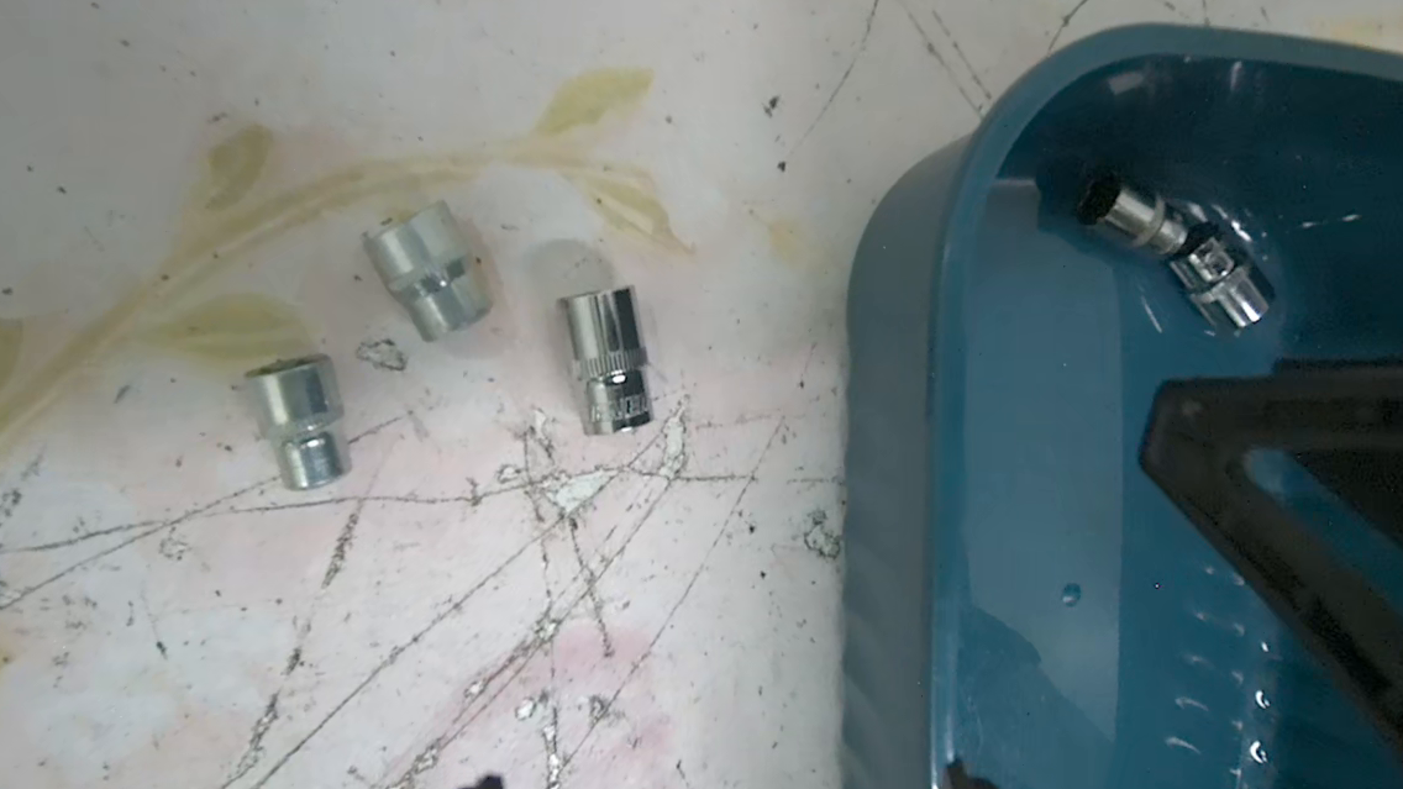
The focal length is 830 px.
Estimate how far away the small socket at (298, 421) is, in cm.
15.1
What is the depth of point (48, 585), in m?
0.162
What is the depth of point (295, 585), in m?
0.175
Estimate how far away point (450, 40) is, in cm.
18.0
